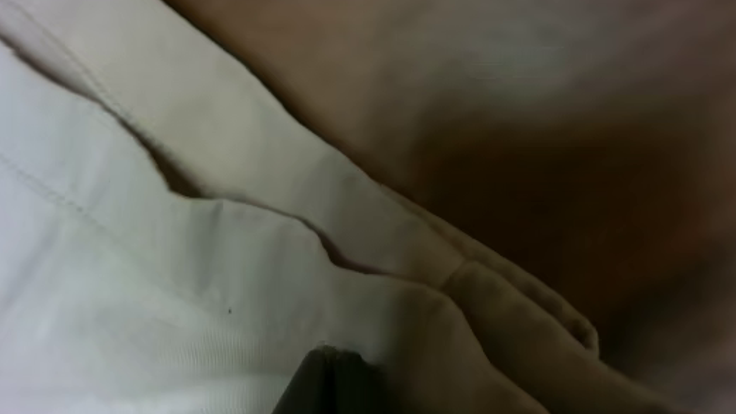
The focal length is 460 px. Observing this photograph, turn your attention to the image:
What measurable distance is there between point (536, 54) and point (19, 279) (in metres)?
0.14

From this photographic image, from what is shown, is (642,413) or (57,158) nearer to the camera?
(642,413)

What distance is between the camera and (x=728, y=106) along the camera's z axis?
76 millimetres

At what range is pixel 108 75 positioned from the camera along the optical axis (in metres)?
0.11

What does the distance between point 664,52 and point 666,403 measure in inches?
2.30

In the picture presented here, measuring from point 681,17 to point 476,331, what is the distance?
62mm

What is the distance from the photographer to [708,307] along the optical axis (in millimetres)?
79

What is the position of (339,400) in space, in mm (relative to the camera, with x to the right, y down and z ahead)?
(-4, 30, 70)

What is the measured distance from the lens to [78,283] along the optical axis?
0.11 meters

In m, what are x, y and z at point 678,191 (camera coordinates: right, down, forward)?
(0.051, -0.003, 0.079)

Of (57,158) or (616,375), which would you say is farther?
(57,158)

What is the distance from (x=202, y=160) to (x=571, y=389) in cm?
8.6

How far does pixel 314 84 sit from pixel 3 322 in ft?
0.37

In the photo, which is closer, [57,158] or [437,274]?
[437,274]

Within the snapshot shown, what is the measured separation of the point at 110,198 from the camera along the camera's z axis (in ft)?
0.35

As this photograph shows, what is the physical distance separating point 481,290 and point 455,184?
20 millimetres

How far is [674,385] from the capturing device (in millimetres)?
82

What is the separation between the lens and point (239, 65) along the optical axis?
0.10 metres

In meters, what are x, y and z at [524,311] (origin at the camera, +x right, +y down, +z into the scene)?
(0.028, 0.019, 0.084)

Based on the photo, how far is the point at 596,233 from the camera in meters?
0.08

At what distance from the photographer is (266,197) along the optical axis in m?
0.10
